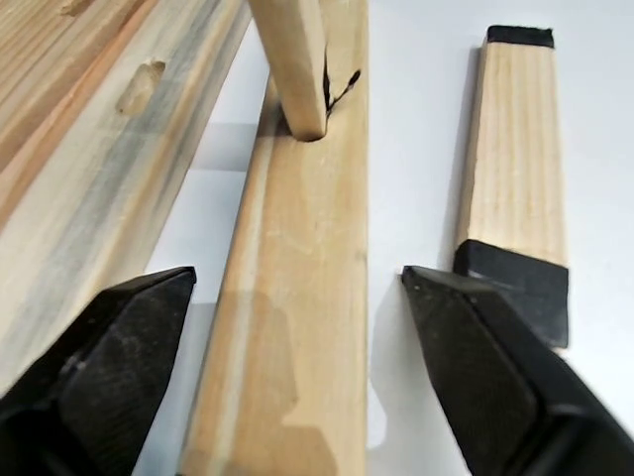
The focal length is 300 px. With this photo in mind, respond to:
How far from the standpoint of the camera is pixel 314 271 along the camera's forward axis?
8.6 centimetres

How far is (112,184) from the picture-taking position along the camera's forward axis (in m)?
0.11

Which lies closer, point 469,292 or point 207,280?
point 469,292

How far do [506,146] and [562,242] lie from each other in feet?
0.13

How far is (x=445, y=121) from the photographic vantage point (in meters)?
0.13

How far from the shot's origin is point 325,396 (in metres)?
0.07

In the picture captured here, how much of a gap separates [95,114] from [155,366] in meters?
0.11

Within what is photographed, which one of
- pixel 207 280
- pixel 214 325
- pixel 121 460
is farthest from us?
pixel 207 280

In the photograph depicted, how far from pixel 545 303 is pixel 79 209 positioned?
0.15 m

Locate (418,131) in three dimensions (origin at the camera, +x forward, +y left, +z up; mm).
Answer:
(128, -45, 53)

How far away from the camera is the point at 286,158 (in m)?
0.10

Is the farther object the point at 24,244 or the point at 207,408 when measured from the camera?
the point at 24,244

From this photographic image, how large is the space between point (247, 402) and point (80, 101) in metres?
0.14

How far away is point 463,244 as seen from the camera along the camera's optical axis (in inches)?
3.86

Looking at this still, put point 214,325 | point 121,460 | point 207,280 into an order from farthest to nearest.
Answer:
point 207,280, point 214,325, point 121,460

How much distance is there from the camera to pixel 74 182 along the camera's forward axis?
109mm

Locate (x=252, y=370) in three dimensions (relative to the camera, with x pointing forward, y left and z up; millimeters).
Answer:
(76, 15, -29)

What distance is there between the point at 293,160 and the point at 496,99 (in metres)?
0.09

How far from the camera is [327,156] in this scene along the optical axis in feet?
0.33

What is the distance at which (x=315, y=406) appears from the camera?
2.81 inches

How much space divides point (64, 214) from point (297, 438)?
10.5cm

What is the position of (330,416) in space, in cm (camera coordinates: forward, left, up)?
(7.0, -0.4, -3.7)
